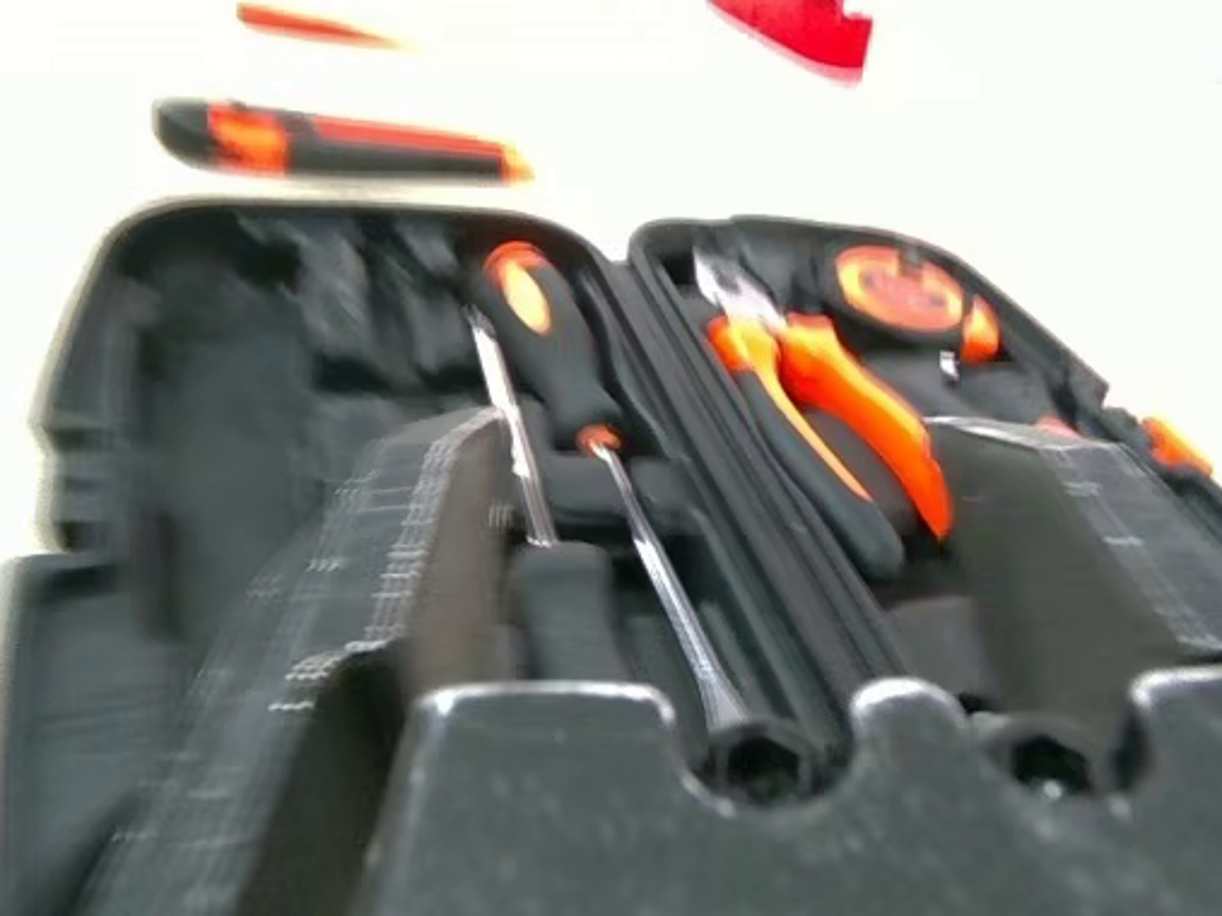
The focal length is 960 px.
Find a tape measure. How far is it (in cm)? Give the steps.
Location: (902, 297)
Edges: (824, 264), (999, 334)
Apparent size = √((999 - 824)² + (334 - 264)²) = 188 px
Actual size ≈ 6.2 cm
Distance from the camera = focal length × actual size / apparent size = 960 × 6.2 / 188 = 31.7 cm
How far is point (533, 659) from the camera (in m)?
0.18
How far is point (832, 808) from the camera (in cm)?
5.3
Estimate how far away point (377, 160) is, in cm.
36.6
